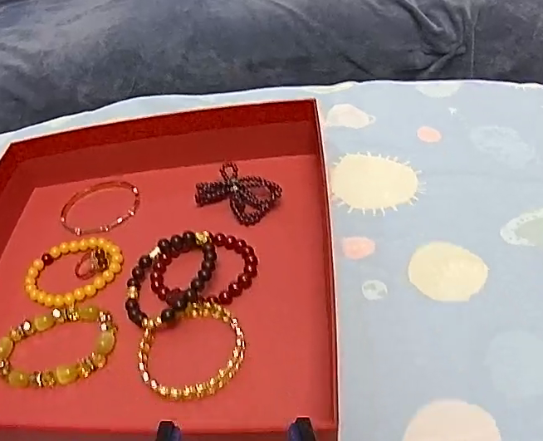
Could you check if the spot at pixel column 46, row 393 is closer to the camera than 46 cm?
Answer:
yes
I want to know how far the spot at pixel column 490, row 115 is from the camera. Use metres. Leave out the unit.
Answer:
0.410
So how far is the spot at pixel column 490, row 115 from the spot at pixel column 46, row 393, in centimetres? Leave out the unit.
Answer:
39.6
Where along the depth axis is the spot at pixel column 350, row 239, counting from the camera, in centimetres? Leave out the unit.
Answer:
31.8
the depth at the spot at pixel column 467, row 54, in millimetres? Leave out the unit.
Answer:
822
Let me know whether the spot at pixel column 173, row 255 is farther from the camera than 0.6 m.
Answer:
no
